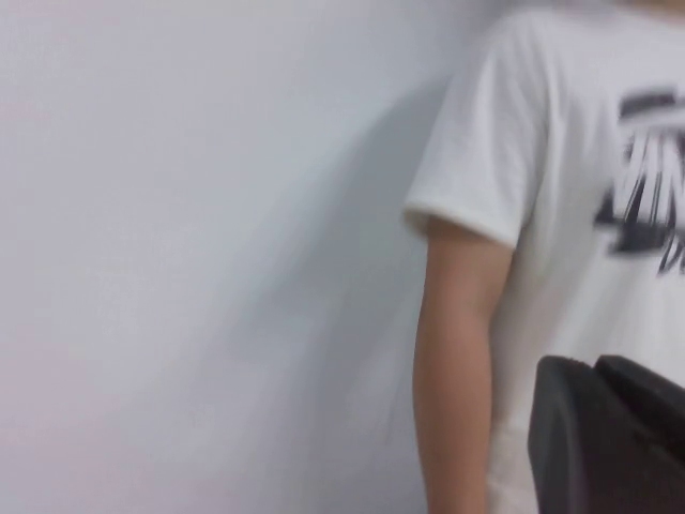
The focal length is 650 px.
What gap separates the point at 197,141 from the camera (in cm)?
66.6

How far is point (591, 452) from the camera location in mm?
79

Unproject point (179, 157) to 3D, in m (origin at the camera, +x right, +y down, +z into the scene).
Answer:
(-0.163, -0.116, 0.665)

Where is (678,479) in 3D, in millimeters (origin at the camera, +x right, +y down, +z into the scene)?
(39, 24, 75)

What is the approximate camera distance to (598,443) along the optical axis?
81mm

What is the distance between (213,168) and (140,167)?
7.2cm

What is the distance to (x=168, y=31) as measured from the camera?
25.13 inches

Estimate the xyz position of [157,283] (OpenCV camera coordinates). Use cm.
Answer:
(-19.1, 1.2, 68.8)

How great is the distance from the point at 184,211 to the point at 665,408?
0.627 m

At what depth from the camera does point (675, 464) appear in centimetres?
7.7

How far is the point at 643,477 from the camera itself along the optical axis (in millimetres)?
74

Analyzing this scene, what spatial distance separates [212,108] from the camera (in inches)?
26.08

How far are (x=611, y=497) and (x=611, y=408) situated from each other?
0.024m

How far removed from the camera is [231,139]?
2.211 ft

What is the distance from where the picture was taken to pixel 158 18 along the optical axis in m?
0.634
